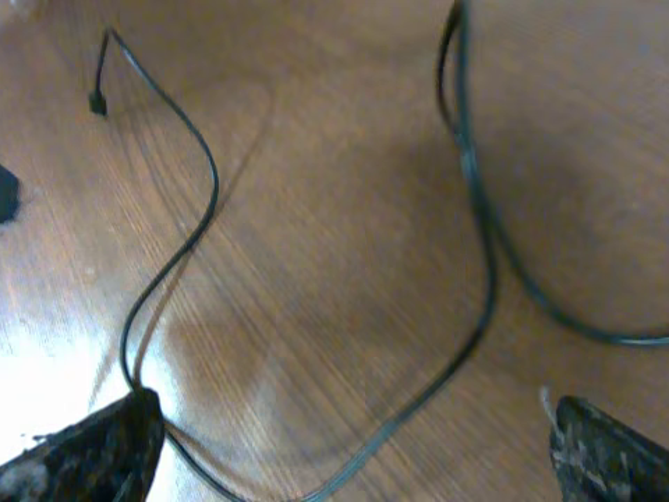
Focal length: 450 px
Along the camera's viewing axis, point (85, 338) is 0.248 meters out.
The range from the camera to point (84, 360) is 0.241 meters.
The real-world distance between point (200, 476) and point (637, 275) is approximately 0.190 meters.
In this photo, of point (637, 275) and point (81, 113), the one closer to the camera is point (637, 275).
